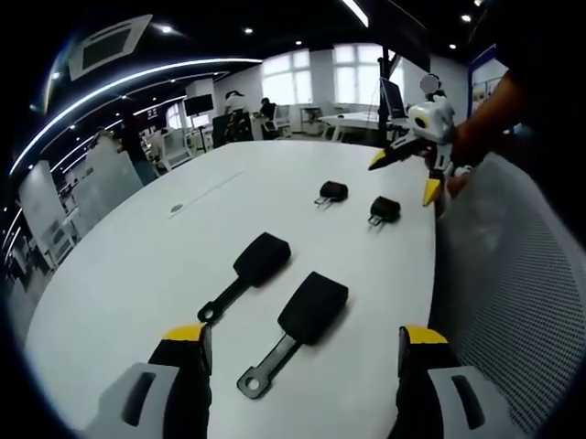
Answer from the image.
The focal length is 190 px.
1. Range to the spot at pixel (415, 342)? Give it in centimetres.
~7.5 cm
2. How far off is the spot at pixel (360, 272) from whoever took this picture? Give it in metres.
~0.244 m
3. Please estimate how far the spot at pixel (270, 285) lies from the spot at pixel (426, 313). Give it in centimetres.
~19.8 cm
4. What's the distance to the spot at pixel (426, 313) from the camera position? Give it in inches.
~7.2 in
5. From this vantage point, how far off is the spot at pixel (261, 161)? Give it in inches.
~26.4 in
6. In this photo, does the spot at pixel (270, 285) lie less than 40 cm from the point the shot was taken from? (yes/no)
Yes
